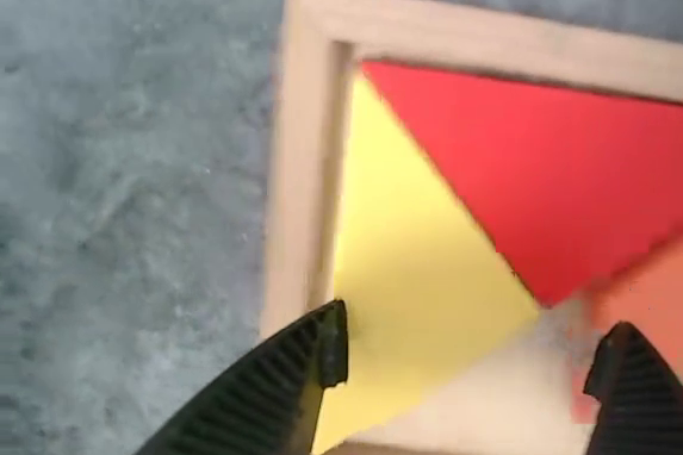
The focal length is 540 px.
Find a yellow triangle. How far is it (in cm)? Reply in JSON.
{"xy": [433, 295], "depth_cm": 13.1}
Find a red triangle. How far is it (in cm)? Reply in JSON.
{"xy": [576, 180], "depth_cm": 12.2}
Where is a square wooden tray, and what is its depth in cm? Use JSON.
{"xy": [337, 25], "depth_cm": 11.0}
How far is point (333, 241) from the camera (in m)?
0.131
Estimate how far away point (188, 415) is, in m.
0.088
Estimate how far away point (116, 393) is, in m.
0.150
